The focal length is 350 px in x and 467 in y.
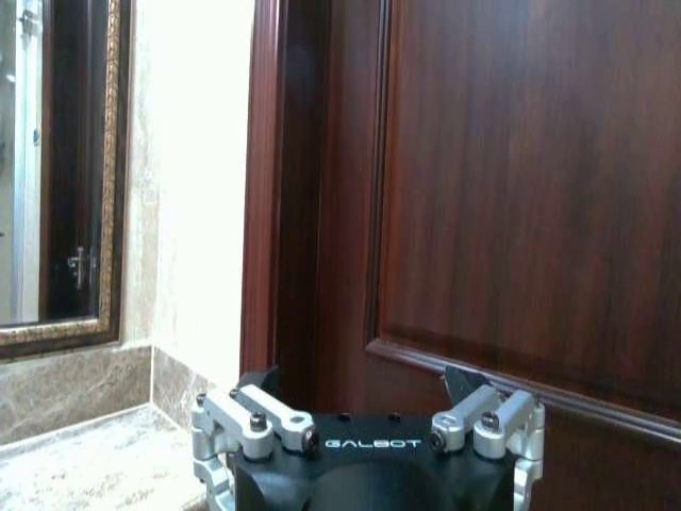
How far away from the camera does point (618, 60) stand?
380mm

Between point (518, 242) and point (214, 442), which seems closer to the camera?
point (214, 442)

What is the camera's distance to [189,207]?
30.44 inches

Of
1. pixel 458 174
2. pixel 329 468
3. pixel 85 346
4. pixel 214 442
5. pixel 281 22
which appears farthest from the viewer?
pixel 85 346

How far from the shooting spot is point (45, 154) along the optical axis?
4.777 feet

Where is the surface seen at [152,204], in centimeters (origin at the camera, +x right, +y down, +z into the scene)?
(-47.3, -10.0, 85.6)

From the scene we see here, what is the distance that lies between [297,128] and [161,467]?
0.529 meters

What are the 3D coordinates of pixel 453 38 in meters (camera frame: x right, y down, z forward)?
(0.158, -0.237, 0.497)

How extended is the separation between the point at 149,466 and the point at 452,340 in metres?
0.569

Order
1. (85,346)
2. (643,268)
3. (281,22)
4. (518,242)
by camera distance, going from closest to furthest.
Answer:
1. (643,268)
2. (518,242)
3. (281,22)
4. (85,346)

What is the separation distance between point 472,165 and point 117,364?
80.6 cm

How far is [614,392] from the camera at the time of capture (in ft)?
1.242

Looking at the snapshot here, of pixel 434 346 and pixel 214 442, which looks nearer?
pixel 214 442

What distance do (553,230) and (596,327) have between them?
0.307 feet

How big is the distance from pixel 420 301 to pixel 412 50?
291 mm

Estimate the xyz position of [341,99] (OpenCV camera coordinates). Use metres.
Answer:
(-0.005, -0.214, 0.622)

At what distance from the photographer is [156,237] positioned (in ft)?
2.818

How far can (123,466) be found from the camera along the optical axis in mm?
627

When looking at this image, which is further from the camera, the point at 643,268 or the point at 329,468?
the point at 643,268

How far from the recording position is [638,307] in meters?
0.366

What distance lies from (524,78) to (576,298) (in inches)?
8.43

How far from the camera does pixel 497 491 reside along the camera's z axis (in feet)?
0.397

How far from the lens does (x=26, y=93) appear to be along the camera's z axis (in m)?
1.615
